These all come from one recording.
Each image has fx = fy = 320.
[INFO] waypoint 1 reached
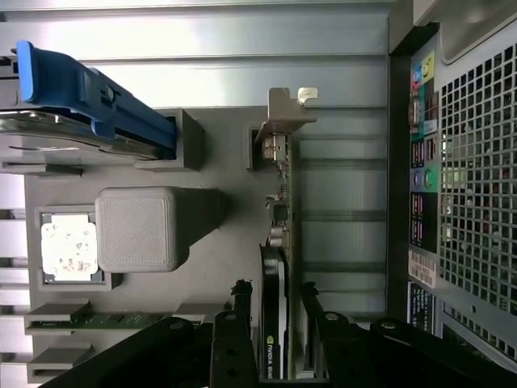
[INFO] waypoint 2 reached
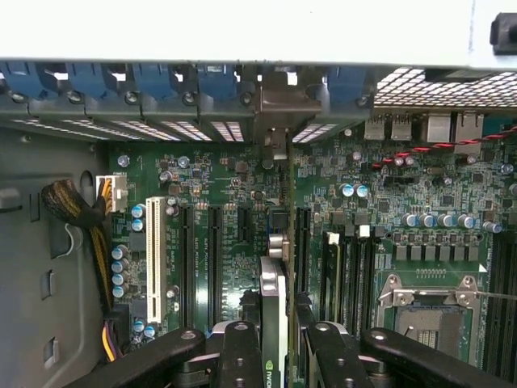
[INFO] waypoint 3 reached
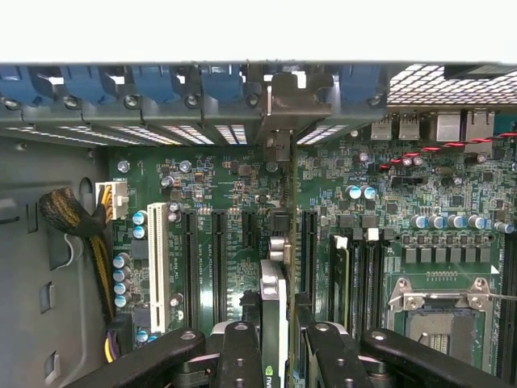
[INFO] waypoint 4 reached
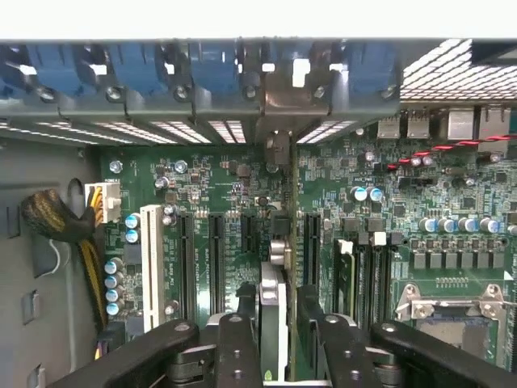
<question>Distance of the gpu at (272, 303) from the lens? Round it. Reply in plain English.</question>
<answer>The gpu at (272, 303) sits about 0.14 meters away.</answer>
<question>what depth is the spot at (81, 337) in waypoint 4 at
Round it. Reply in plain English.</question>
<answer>About 0.19 meters.</answer>
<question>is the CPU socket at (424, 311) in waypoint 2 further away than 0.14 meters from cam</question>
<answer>yes</answer>
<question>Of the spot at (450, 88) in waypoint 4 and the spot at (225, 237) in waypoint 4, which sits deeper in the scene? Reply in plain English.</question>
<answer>The spot at (225, 237) in waypoint 4 lies farther out.</answer>
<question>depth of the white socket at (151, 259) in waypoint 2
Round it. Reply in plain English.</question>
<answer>Close to 0.22 meters.</answer>
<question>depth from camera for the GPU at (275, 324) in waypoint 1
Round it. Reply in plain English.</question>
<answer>Roughly 0.17 meters from the viewpoint.</answer>
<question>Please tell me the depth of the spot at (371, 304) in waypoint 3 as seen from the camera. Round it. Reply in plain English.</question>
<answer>It's 0.22 meters away.</answer>
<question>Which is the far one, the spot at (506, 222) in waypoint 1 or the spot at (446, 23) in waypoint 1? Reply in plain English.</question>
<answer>Farther: the spot at (446, 23) in waypoint 1</answer>
